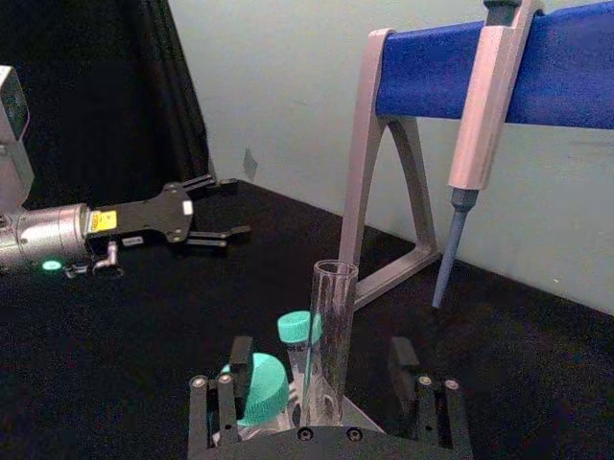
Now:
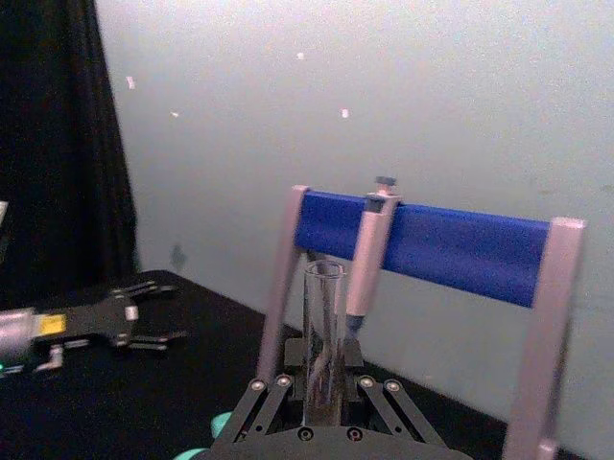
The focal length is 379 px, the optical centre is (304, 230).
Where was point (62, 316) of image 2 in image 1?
[116, 212]
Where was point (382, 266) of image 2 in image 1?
[507, 117]
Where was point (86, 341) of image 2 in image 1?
[141, 238]
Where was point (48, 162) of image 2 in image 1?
[111, 72]
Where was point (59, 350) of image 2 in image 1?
[113, 247]
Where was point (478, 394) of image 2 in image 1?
out of view
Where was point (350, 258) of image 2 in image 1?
[457, 114]
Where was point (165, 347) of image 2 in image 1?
[225, 243]
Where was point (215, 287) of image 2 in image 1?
[289, 192]
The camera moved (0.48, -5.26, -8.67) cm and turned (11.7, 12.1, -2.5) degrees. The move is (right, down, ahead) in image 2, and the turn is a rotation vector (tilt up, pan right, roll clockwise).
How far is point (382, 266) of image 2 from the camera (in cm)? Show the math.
In image 1: (507, 117)
Lens distortion: small
With the camera's turn undone = (507, 117) rotated by (-11.7, -12.1, 2.5) degrees = (411, 210)
Shift in y = 210 − 266 = -56 px
Pixels from centre = 210 − 230 = -20 px
Depth = (focal length × move down − pixels from centre × move ahead) ÷ shift = (379 × (-5.26) − (-20) × (-8.67)) ÷ (-56) = (-1993.54 − 173.4) ÷ (-56) = -2166.94 ÷ (-56) = 38.7 cm
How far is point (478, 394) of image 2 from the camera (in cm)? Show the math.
In image 1: out of view, so can't triangulate
Depth ≈ 47.1 cm
